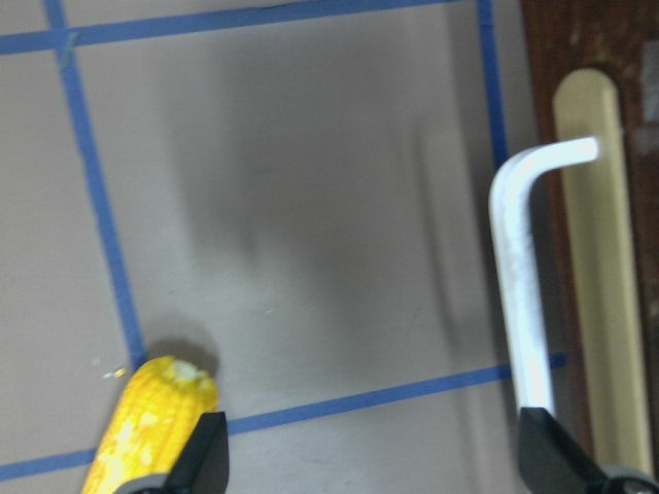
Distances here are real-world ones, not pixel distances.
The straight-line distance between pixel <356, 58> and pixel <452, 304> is 163 millimetres.
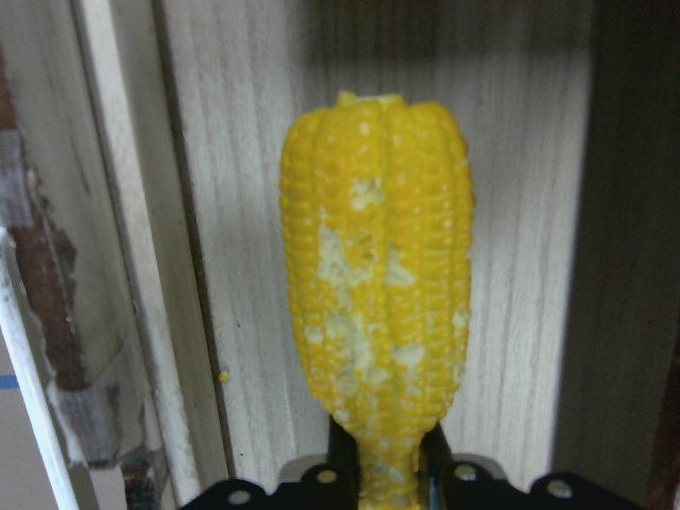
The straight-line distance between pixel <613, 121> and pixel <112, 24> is 171 millimetres.
